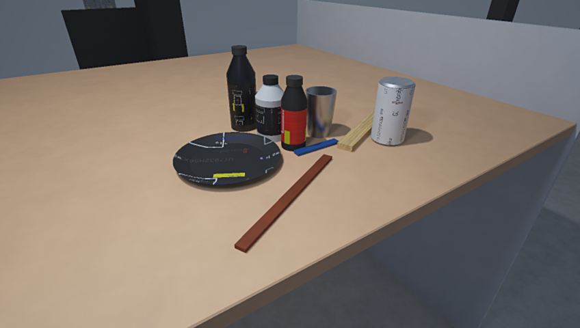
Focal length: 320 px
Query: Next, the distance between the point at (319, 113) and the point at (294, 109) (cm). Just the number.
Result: 8
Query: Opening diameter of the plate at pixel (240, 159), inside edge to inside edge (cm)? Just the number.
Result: 18
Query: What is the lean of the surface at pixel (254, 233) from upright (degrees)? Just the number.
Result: 89
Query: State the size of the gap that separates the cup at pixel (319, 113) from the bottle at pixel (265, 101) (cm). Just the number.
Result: 4
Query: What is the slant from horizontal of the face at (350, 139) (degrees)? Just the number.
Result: 0
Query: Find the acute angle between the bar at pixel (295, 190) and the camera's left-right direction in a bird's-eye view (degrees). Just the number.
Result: 60
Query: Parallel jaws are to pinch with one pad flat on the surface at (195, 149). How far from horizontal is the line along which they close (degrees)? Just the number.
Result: 67
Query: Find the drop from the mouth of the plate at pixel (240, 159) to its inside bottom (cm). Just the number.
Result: 1
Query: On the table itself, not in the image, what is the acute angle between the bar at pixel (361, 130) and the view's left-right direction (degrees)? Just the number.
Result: 58
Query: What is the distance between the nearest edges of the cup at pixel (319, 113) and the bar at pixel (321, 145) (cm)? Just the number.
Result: 2
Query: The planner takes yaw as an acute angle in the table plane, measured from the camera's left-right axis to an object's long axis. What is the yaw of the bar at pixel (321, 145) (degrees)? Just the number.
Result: 33
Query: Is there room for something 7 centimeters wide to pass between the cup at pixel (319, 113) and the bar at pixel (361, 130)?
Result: no
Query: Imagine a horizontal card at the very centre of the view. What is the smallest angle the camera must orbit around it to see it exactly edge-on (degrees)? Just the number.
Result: 31
